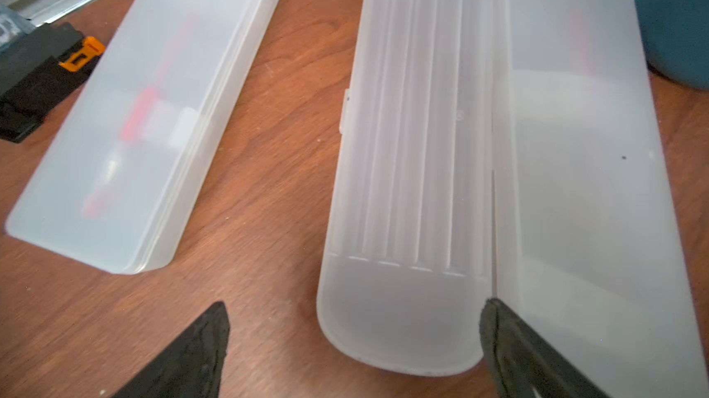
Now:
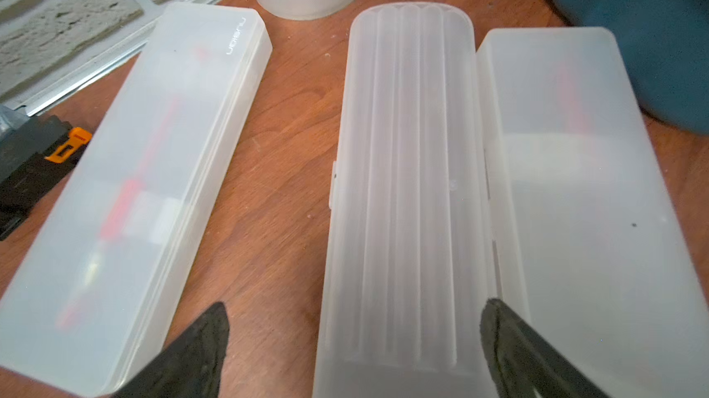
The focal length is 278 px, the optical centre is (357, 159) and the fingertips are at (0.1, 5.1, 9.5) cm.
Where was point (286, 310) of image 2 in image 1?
[294, 221]
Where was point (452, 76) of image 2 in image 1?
[469, 12]
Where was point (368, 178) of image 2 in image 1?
[380, 103]
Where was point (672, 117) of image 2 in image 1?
[673, 69]
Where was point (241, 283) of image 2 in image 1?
[252, 195]
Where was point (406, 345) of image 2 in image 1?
[405, 249]
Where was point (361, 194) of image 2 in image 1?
[372, 119]
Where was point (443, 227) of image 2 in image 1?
[447, 153]
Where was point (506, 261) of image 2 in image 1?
[503, 190]
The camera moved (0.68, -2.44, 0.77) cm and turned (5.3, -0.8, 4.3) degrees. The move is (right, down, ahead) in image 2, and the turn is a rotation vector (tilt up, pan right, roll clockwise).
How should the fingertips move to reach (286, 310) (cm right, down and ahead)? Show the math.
Match in image 1: (294, 221)
Lens distortion: small, but non-square pixels can throw off triangulation
Depth by eye ≈ 14.5 cm
Right of the camera ≈ -3.7 cm
Down from the camera ≈ 7.4 cm
From the fingertips = (right, down, depth) - fingertips = (-3.7, 7.4, 14.5) - (0.1, 5.1, 9.5) = (-3.8, 2.3, 5.0) cm
Is that point where the fingertips would close? no
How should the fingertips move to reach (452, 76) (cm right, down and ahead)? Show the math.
Match in image 1: (469, 12)
Lens distortion: small, but non-square pixels can throw off triangulation
Depth by eye ≈ 16.1 cm
Right of the camera ≈ 5.5 cm
Down from the camera ≈ -4.5 cm
From the fingertips = (right, down, depth) - fingertips = (5.5, -4.5, 16.1) - (0.1, 5.1, 9.5) = (5.4, -9.6, 6.6) cm
Is that point where the fingertips would close? no
